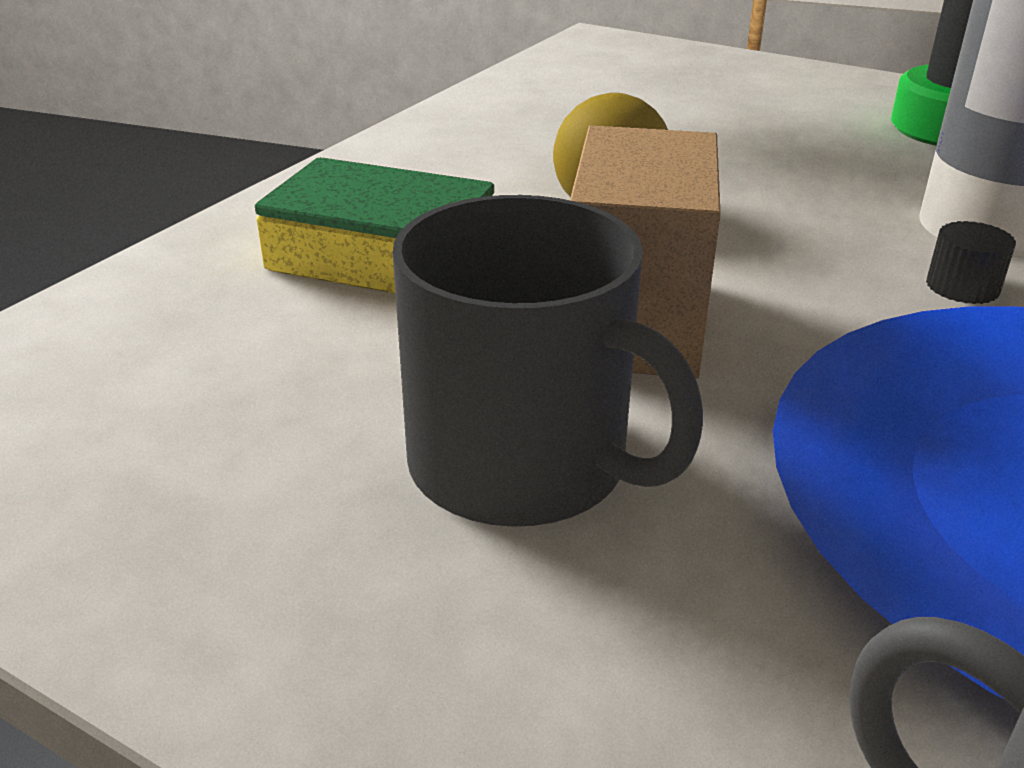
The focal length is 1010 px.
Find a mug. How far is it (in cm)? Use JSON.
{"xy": [528, 370], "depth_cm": 32.5}
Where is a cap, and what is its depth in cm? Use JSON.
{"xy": [970, 262], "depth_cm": 48.6}
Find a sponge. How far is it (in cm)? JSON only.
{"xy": [350, 218], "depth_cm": 48.7}
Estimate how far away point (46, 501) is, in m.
0.372
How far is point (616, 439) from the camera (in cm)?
36.5
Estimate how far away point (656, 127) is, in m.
0.542
